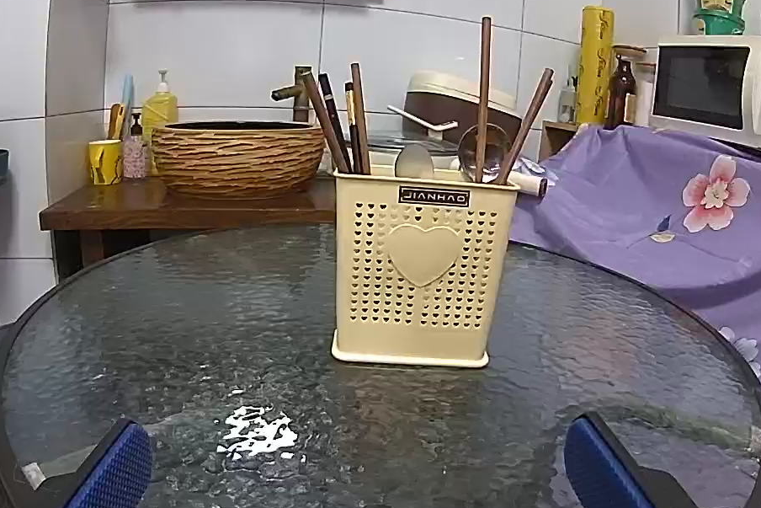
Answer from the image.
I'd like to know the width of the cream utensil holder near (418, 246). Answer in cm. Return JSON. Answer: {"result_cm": 13.1}
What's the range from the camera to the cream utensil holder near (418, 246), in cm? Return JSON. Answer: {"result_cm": 39.6}
